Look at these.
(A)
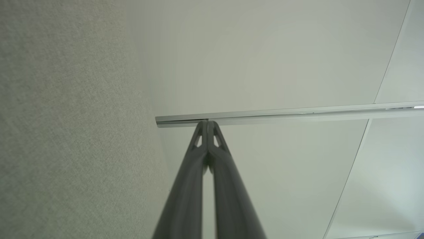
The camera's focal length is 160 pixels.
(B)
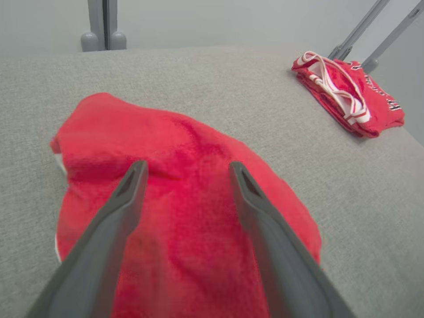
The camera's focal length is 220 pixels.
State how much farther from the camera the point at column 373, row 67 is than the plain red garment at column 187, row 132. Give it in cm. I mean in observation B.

83.1

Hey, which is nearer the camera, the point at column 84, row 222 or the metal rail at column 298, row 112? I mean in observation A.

point at column 84, row 222

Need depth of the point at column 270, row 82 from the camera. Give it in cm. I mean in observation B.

34.2

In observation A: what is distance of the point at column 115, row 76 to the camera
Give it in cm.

25.8

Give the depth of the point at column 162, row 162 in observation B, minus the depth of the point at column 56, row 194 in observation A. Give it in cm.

-3.1

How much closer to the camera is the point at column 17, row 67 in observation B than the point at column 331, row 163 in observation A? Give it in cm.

57.8

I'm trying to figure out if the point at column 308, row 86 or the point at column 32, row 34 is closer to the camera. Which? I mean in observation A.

point at column 32, row 34

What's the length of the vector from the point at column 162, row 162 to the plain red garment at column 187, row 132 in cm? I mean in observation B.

2.5

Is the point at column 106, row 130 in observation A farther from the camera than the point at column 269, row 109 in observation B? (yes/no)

No.

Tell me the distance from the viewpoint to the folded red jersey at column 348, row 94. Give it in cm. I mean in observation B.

32.4

